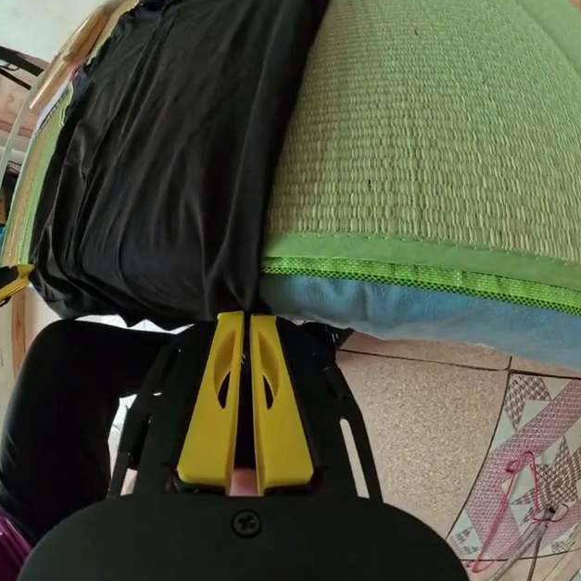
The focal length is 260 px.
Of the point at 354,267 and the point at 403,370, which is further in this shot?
the point at 403,370

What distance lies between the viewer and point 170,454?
54 millimetres

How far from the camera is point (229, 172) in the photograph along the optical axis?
0.555ft

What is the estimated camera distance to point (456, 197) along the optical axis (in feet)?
0.40

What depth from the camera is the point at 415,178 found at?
5.16 inches

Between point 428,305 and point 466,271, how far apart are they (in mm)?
28

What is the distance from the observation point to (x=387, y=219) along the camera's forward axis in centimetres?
13.6

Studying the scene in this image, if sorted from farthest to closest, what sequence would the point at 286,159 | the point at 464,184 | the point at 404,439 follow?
1. the point at 404,439
2. the point at 286,159
3. the point at 464,184

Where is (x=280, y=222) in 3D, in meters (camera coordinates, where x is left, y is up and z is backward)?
(0.005, 0.041, -0.155)

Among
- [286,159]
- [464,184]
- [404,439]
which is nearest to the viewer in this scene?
[464,184]

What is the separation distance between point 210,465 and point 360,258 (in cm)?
11.8

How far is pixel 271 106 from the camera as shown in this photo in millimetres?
152

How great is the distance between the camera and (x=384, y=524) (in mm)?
40

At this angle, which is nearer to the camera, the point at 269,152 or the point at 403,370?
the point at 269,152

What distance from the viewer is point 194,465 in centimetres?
5.3

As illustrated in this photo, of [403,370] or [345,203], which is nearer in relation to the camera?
[345,203]

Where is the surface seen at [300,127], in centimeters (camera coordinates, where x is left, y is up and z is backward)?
(-1.0, 10.8, -15.7)

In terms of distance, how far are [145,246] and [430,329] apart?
8.46 inches

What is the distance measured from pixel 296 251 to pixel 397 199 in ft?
0.21

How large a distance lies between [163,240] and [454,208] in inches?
7.50

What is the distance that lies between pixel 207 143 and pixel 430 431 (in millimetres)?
731

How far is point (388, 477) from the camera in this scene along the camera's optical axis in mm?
578

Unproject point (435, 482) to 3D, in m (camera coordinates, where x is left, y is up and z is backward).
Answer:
(-0.418, -0.490, -0.525)
